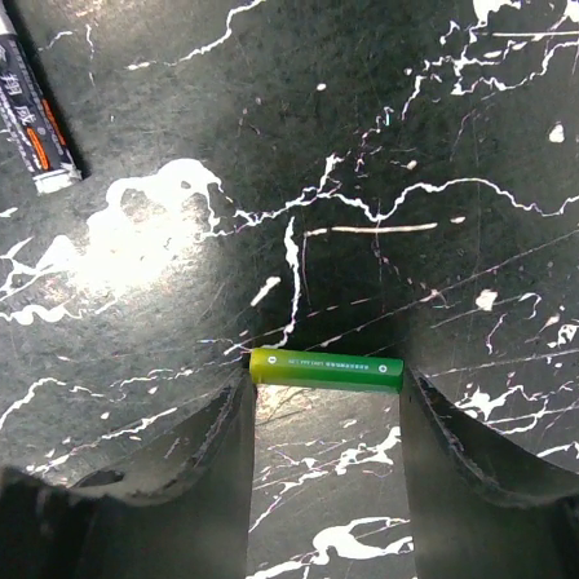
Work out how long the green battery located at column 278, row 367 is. about 1.7in
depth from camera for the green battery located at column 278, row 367 about 5.5in
